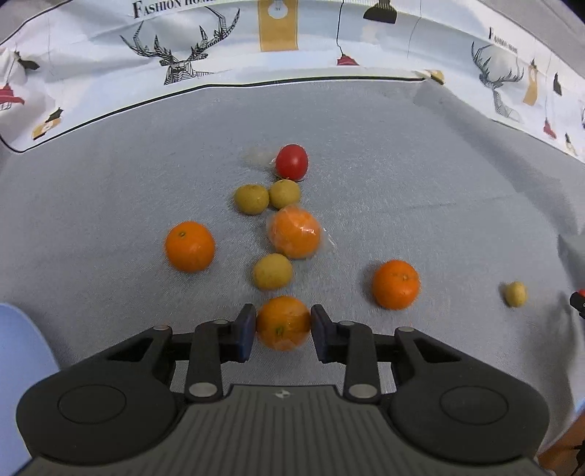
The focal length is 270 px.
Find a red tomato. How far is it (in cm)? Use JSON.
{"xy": [291, 162], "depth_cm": 22.8}
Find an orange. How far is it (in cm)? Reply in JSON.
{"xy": [282, 331], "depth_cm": 13.8}
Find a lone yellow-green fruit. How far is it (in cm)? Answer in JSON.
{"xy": [516, 294], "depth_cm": 19.6}
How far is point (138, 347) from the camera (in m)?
0.08
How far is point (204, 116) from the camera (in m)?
0.28
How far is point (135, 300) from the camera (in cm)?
18.6
